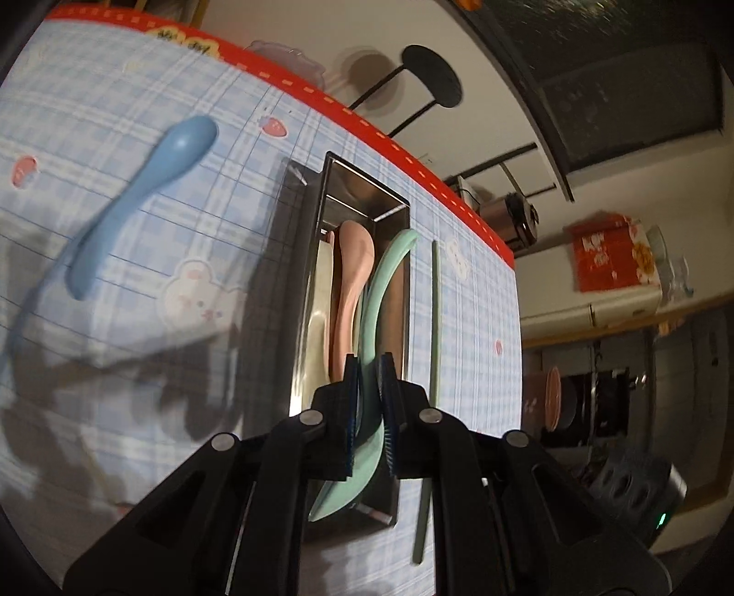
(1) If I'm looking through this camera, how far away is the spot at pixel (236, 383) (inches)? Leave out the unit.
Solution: 6.3
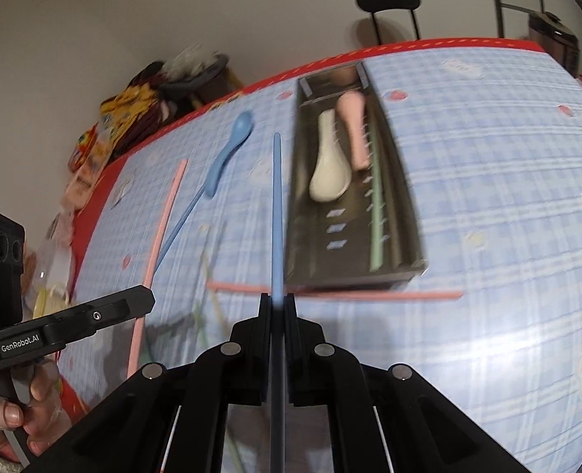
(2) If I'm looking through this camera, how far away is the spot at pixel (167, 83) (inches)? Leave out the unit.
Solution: 31.4
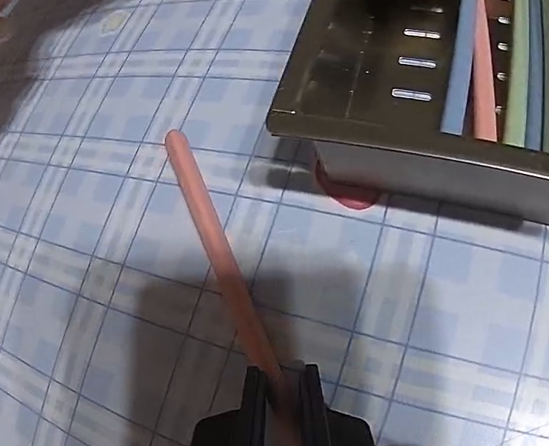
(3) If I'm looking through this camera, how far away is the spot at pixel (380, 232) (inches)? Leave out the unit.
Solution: 5.6
